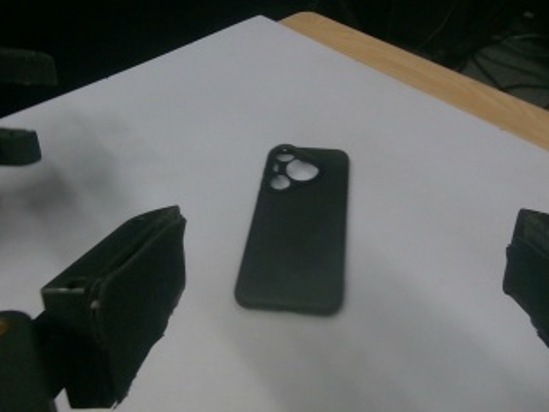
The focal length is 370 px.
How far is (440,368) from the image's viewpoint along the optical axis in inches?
8.96

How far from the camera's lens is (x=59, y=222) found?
33.7 centimetres

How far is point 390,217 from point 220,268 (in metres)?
0.14

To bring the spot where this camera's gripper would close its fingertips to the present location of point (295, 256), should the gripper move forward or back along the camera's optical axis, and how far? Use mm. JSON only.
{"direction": "forward", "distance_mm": 169}

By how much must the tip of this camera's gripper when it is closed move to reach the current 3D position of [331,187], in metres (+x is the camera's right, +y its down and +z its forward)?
(0.032, -0.022, 0.210)

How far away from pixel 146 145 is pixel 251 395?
271mm

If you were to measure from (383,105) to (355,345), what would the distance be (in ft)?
0.89

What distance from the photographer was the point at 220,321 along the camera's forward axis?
26.4 centimetres

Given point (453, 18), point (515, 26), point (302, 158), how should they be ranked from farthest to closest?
point (515, 26)
point (453, 18)
point (302, 158)

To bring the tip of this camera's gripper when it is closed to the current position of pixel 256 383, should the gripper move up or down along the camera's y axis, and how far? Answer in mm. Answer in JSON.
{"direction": "down", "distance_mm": 105}

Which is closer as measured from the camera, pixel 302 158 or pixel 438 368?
pixel 438 368

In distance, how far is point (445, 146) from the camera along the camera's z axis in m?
0.35

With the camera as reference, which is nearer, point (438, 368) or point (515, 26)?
point (438, 368)

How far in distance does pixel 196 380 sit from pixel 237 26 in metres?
0.49

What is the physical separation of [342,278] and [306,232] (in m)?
0.05

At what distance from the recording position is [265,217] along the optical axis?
30.7 cm

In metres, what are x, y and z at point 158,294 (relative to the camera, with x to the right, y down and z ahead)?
(-0.024, 0.018, 0.080)

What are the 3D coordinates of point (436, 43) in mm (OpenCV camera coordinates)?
(674, -674, 1488)

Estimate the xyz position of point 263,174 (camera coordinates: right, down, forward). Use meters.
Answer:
(-0.009, -0.029, 0.340)

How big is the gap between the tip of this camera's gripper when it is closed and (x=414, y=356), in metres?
0.17

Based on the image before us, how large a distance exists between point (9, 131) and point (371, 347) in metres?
0.26

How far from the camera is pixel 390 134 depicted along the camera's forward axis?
1.225ft

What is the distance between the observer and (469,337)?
237 millimetres

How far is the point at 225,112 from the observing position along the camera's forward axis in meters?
0.42

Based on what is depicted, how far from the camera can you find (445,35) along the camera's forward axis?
1.44 metres

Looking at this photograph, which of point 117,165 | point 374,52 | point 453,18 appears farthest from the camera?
point 453,18

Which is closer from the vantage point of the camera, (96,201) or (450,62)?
(96,201)
